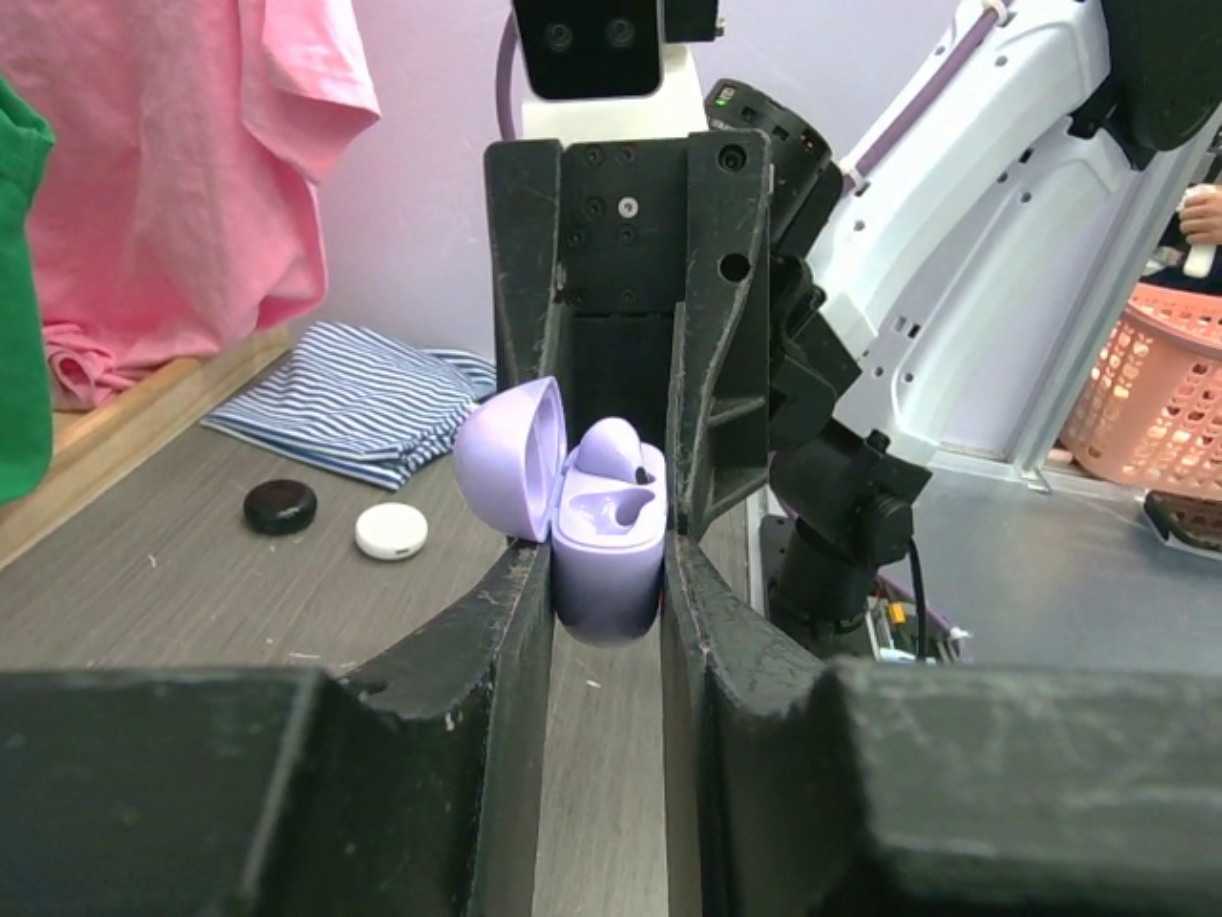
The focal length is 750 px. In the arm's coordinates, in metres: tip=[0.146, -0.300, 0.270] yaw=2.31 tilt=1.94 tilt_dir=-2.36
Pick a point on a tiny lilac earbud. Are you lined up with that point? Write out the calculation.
Tiny lilac earbud: pixel (608, 453)
Going straight down, the gripper lands at: (600, 545)
Gap right in the image ≈ -0.001 m
Gap up in the image ≈ 0.005 m
Image right, in the arm's axes = (cos(yaw), sin(yaw)) = (cos(2.31), sin(2.31)) = (-0.674, 0.739)
Image up, in the arm's axes = (-sin(yaw), cos(yaw)) = (-0.739, -0.674)
Move = gap right × image right + gap up × image up = -0.001 × (-0.674, 0.739) + 0.005 × (-0.739, -0.674) = (-0.003, -0.004) m
Target = tip + move = (0.146, -0.300) + (-0.003, -0.004) = (0.143, -0.304) m
Distance to move = √((-0.003)² + (-0.004)²) = 0.005 m
Lined up (within 0.02 m)? 0.005 < 0.02, so yes
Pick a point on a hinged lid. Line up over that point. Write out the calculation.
Hinged lid: pixel (510, 444)
Going straight down, the gripper lands at: (600, 545)
Gap right in the image ≈ -0.017 m
Gap up in the image ≈ -0.010 m (measured parallel to the ground, though from here the point appears above the landing spot)
Image right, in the arm's axes = (cos(yaw), sin(yaw)) = (cos(2.31), sin(2.31)) = (-0.674, 0.739)
Image up, in the arm's axes = (-sin(yaw), cos(yaw)) = (-0.739, -0.674)
Move = gap right × image right + gap up × image up = -0.017 × (-0.674, 0.739) + (-0.010) × (-0.739, -0.674) = (0.019, -0.006) m
Target = tip + move = (0.146, -0.300) + (0.019, -0.006) = (0.165, -0.306) m
Distance to move = √(0.019² + (-0.006)²) = 0.01992 m
Lined up before the move (within 0.02 m)? 0.01992 < 0.02, so yes
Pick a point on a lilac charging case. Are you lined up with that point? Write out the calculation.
Lilac charging case: pixel (520, 482)
Going straight down, the gripper lands at: (600, 545)
Gap right in the image ≈ -0.016 m
Gap up in the image ≈ -0.014 m (measured parallel to the ground, though from here the point appears above the landing spot)
Image right, in the arm's axes = (cos(yaw), sin(yaw)) = (cos(2.31), sin(2.31)) = (-0.674, 0.739)
Image up, in the arm's axes = (-sin(yaw), cos(yaw)) = (-0.739, -0.674)
Move = gap right × image right + gap up × image up = -0.016 × (-0.674, 0.739) + (-0.014) × (-0.739, -0.674) = (0.021, -0.002) m
Target = tip + move = (0.146, -0.300) + (0.021, -0.002) = (0.167, -0.302) m
Distance to move = √(0.021² + (-0.002)²) = 0.021 m
Lined up (within 0.02 m)? 0.021 ≥ 0.02, so no
